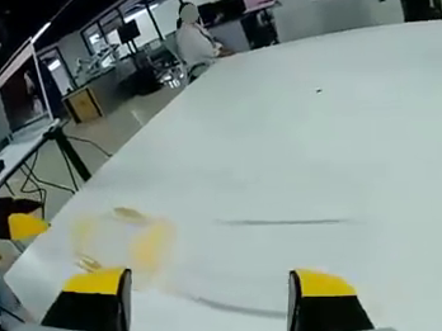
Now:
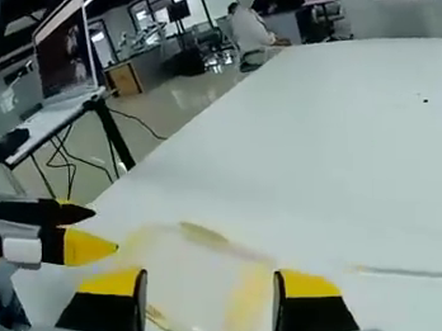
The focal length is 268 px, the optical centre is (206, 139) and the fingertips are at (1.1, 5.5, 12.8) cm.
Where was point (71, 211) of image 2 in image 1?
[23, 204]
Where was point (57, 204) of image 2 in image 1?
[12, 199]
